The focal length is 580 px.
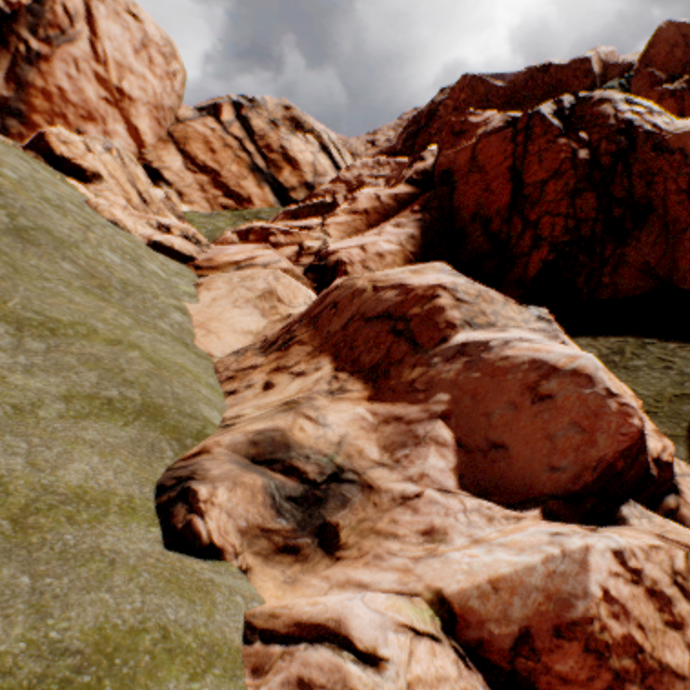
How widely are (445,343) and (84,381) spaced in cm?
830

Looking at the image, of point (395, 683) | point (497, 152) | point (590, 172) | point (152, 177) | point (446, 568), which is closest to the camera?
point (395, 683)

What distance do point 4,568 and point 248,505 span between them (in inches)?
161

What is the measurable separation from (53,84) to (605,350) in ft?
136

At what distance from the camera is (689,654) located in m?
8.64

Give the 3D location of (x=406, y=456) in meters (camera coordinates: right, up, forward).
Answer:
(1.32, -2.36, 12.06)

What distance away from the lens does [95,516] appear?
357 inches

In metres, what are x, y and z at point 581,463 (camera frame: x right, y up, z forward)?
(4.52, -2.28, 10.89)

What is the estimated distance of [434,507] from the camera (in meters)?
10.8

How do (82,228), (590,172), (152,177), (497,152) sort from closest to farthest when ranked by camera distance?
(82,228) < (590,172) < (497,152) < (152,177)

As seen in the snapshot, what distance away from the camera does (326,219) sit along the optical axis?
3715cm

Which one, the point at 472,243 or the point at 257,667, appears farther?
the point at 472,243

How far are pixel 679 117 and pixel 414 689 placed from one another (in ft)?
198

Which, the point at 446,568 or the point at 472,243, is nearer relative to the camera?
the point at 446,568

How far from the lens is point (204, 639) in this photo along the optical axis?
7.89 metres

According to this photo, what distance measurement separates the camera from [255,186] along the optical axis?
53308mm

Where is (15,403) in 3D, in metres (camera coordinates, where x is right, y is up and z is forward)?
(-6.11, -1.12, 10.84)

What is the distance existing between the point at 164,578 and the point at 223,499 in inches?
73.3

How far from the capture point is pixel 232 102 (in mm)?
56864

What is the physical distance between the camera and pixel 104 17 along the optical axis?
153 feet

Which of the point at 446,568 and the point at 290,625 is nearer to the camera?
the point at 290,625

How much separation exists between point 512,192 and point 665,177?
7.64 meters

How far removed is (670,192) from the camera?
100 feet
